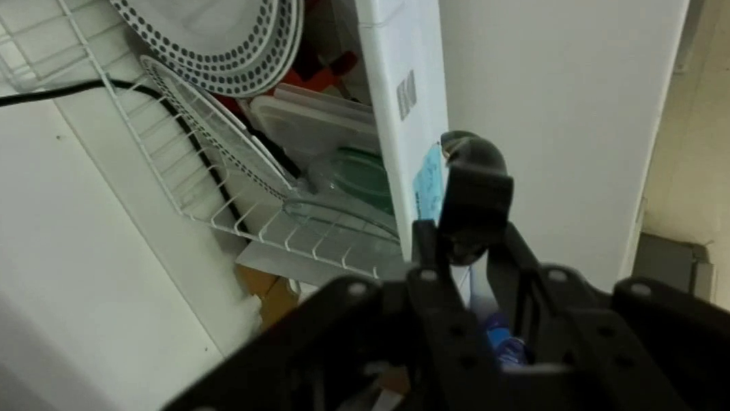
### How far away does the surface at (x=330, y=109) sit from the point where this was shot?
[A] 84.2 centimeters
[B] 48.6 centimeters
[B] 48.6 centimeters

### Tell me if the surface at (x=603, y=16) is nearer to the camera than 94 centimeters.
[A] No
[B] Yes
[B] Yes

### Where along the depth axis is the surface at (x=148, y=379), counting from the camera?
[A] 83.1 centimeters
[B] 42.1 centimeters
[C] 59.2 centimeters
[A] 83.1 centimeters

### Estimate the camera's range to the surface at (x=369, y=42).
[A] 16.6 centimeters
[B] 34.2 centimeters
[B] 34.2 centimeters

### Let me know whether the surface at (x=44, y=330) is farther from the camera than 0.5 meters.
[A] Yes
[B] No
[A] Yes

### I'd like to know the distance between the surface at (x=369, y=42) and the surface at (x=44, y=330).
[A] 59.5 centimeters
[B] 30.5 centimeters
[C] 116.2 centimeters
[A] 59.5 centimeters

